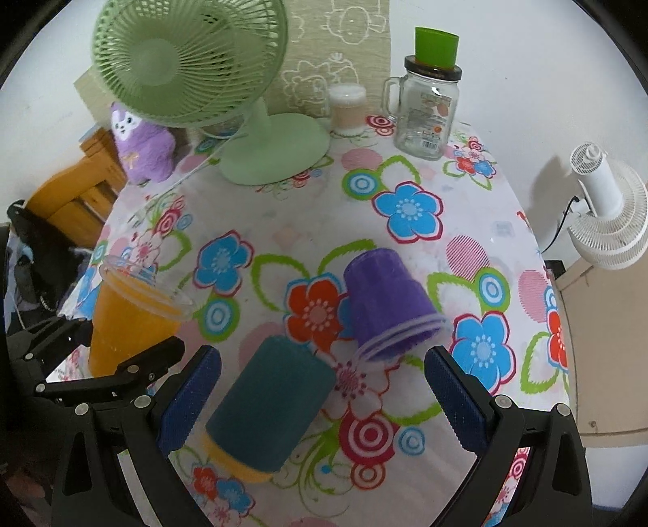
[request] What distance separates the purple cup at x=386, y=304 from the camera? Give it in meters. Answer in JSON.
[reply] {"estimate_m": 0.161}
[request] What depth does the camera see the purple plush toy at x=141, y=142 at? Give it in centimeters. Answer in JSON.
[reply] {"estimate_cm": 29.2}
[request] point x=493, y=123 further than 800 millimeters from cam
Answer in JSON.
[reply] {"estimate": false}
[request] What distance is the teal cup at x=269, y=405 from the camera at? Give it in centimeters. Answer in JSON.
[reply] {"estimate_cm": 15.0}
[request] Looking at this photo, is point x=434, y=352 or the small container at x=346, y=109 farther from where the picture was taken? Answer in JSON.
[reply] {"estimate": "small container at x=346, y=109"}
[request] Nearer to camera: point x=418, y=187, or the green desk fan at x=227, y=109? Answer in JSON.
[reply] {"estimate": "green desk fan at x=227, y=109"}
